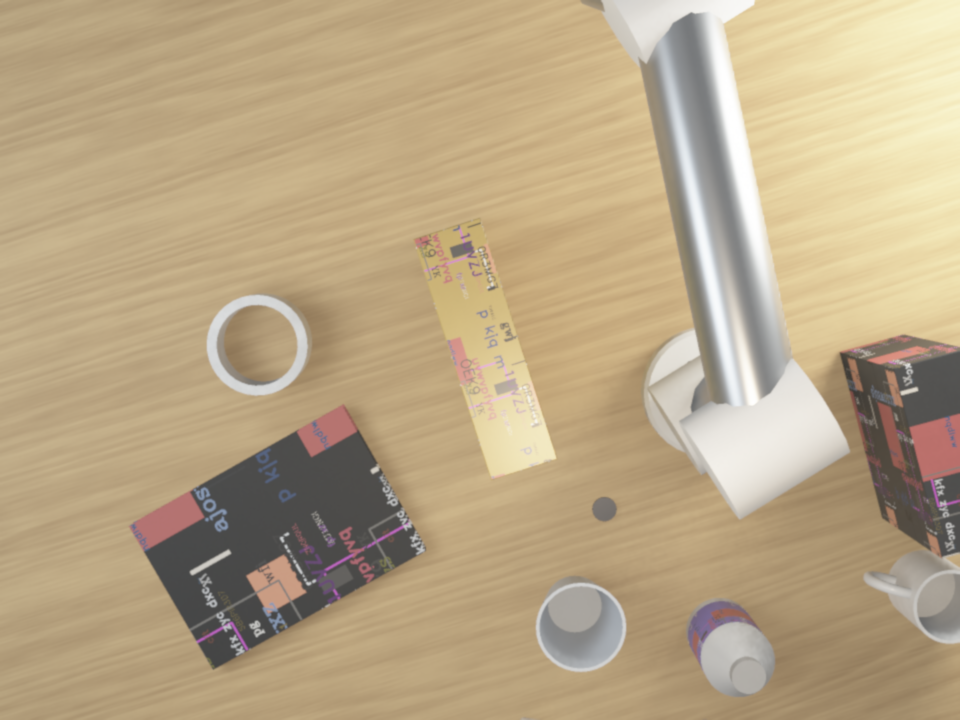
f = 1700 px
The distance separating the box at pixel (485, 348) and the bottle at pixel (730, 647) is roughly 0.39 meters.
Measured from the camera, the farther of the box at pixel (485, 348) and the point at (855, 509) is the point at (855, 509).
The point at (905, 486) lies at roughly 1.51 meters from the camera.
